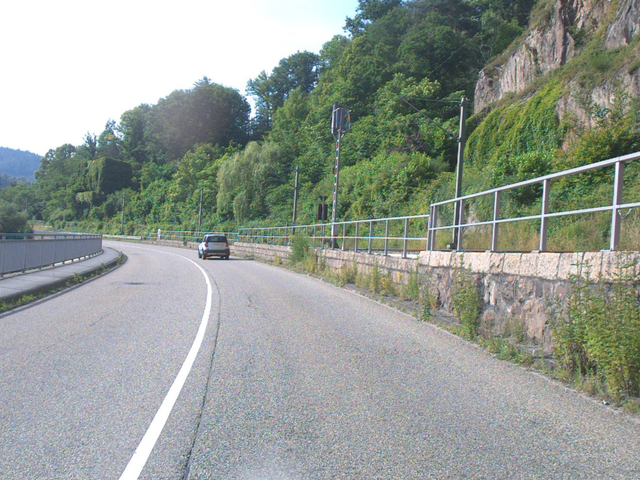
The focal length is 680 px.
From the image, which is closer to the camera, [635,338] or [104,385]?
[635,338]

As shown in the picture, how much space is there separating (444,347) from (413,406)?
3644 millimetres

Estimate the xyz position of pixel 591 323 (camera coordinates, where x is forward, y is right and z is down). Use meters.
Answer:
(7.24, 2.82, 0.83)

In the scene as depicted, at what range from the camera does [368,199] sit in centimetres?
5504

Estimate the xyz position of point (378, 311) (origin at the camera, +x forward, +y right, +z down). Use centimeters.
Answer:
(1455, 122, 144)

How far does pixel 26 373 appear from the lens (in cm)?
772

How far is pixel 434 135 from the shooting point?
6066cm

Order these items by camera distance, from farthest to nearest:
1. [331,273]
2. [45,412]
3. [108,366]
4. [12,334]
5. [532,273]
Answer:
1. [331,273]
2. [12,334]
3. [532,273]
4. [108,366]
5. [45,412]

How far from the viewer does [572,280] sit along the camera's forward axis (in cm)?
878

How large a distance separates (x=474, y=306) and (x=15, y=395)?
6799mm

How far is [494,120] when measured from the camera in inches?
2054

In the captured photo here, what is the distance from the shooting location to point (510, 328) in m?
10.3

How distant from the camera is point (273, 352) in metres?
9.37

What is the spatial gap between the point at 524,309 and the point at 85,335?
6.70 metres

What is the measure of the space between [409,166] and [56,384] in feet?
148

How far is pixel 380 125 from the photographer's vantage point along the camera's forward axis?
72.3 metres

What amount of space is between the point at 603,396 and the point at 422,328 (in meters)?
5.06

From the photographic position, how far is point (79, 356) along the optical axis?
29.1ft

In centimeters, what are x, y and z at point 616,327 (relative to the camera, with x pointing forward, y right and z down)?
(678, 288, 81)

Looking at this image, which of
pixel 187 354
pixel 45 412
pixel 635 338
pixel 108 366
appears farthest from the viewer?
pixel 187 354

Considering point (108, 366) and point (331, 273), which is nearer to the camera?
point (108, 366)

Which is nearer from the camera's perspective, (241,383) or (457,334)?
(241,383)

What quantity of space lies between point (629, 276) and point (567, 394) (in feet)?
4.49
